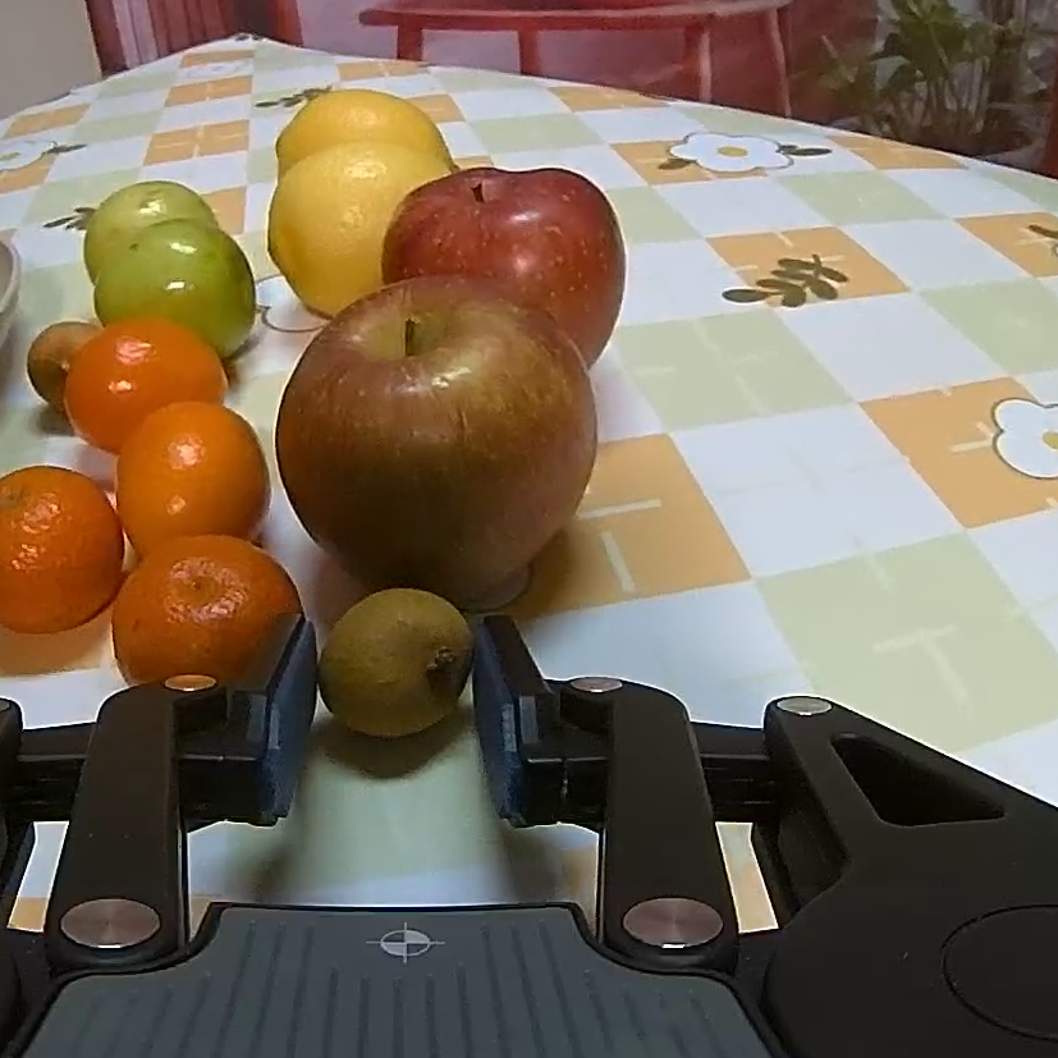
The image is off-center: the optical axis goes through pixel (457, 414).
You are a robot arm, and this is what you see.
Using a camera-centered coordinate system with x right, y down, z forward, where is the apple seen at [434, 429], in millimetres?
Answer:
(7, 2, 166)
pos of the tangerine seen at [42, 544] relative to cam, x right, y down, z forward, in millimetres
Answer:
(-74, 26, 192)
